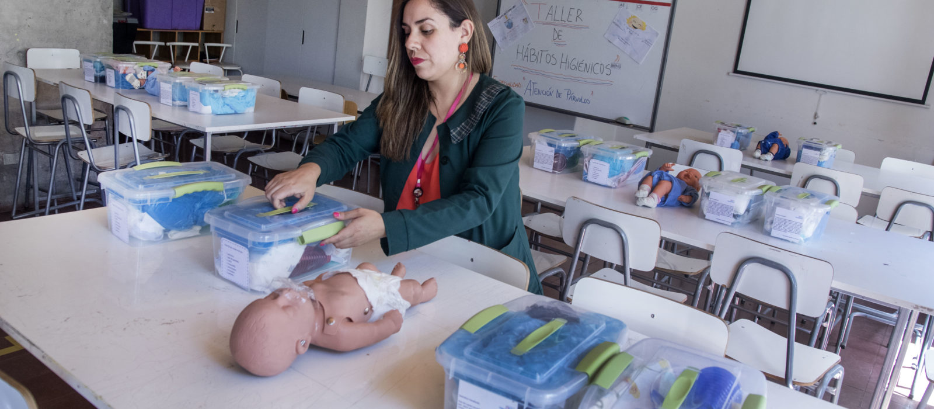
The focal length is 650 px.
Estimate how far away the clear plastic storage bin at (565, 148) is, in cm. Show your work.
Edges: (529, 136), (601, 140)
Physical span ≈ 36.3 cm
Span in the image = √((601 − 529)² + (140 − 136)²) = 72 px
Depth = focal length × physical span ÷ span in the image = 650 × 36.3 ÷ 72 = 327.7 cm
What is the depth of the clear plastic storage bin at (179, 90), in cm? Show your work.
Edges: (157, 80), (221, 77)
Physical span ≈ 36.7 cm
Span in the image = √((221 − 157)² + (80 − 77)²) = 64 px
Depth = focal length × physical span ÷ span in the image = 650 × 36.7 ÷ 64 = 372.7 cm
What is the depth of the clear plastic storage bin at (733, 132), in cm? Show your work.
Edges: (715, 123), (754, 131)
Physical span ≈ 26.7 cm
Span in the image = √((754 − 715)² + (131 − 123)²) = 40 px
Depth = focal length × physical span ÷ span in the image = 650 × 26.7 ÷ 40 = 433.9 cm
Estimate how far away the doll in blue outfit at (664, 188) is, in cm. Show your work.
Edges: (637, 188), (700, 186)
Physical span ≈ 26.9 cm
Span in the image = √((700 − 637)² + (188 − 186)²) = 63 px
Depth = focal length × physical span ÷ span in the image = 650 × 26.9 ÷ 63 = 277.5 cm
